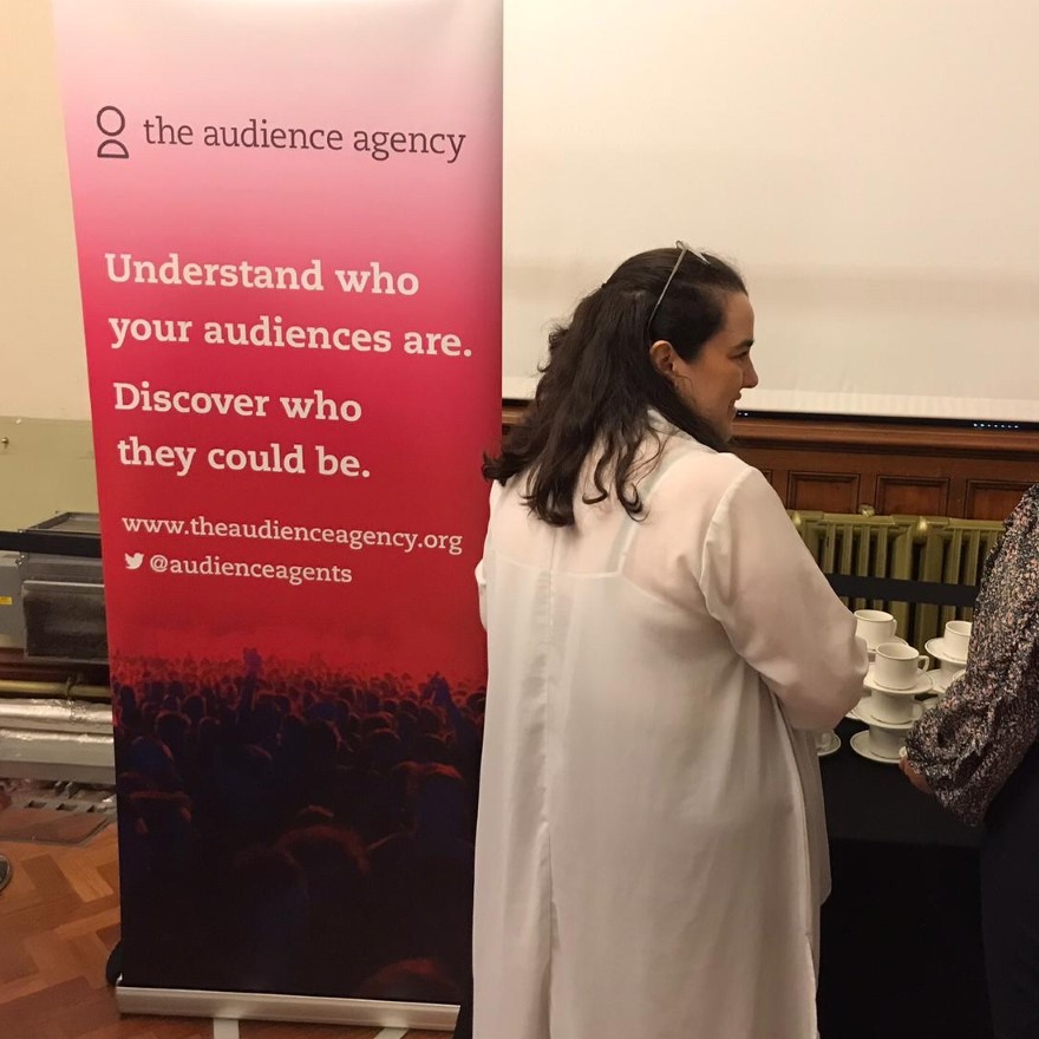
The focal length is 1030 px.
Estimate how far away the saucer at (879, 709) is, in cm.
182.2
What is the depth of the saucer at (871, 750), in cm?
180.8
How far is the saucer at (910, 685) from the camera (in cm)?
180.9
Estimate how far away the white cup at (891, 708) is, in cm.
181.5
